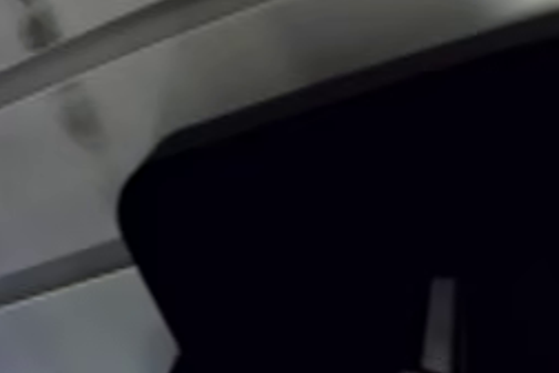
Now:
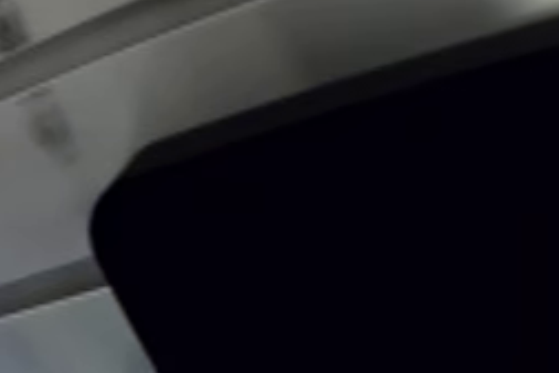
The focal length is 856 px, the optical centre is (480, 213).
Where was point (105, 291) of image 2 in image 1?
[131, 271]
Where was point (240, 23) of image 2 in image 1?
[256, 22]
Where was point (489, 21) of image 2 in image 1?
[476, 20]
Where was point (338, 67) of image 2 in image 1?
[345, 62]
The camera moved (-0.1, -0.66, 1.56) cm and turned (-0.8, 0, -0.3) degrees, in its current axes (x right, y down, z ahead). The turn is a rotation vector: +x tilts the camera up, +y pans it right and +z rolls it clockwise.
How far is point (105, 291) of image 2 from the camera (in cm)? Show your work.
In image 1: (131, 271)
Lens distortion: too large to triangulate
Depth by eye: about 18.6 cm
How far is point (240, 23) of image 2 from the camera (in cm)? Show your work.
In image 1: (256, 22)
Lens distortion: too large to triangulate
Depth by eye: about 16.0 cm
